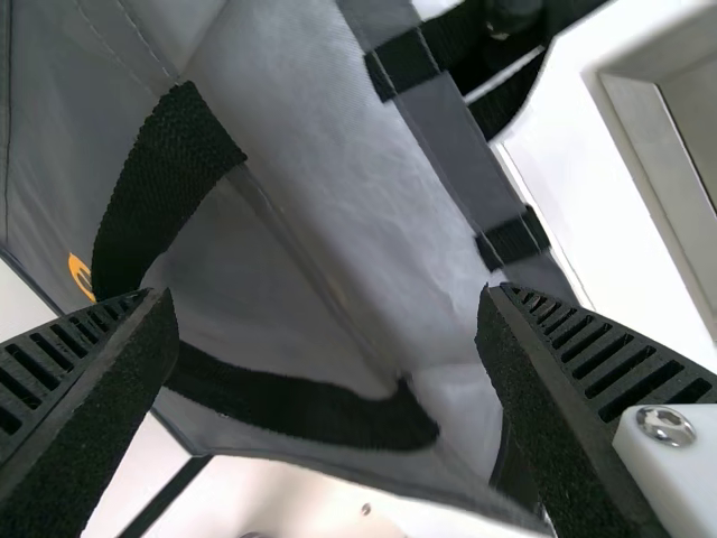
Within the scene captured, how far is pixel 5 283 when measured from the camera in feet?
1.324

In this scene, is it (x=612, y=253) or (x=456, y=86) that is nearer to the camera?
(x=456, y=86)

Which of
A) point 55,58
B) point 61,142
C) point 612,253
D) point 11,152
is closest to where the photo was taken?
point 55,58

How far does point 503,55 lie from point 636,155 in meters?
0.204

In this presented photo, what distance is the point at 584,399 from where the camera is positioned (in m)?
0.073

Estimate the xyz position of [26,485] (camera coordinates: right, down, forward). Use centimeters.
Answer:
(-4.5, 3.0, 6.0)

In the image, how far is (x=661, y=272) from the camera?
0.391m

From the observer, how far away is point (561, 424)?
7.0 cm

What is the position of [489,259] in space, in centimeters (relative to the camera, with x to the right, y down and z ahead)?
(7.6, -0.5, 25.7)

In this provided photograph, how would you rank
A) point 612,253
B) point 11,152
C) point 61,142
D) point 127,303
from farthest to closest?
point 612,253 > point 11,152 > point 61,142 > point 127,303

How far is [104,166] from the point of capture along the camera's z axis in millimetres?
192

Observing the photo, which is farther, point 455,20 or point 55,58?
point 455,20

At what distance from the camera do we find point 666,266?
38.5cm

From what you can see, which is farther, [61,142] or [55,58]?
[61,142]

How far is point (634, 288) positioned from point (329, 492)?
1.423ft

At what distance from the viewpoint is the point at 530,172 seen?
398 millimetres

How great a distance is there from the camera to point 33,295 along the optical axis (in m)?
0.415

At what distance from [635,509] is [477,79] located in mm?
206

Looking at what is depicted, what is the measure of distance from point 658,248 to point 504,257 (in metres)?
0.218

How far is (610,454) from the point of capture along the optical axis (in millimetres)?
63

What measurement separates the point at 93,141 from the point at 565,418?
20.3cm

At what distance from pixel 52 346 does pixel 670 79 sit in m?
0.385

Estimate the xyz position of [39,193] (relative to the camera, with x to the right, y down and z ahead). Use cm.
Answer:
(-18.0, -4.2, 24.6)
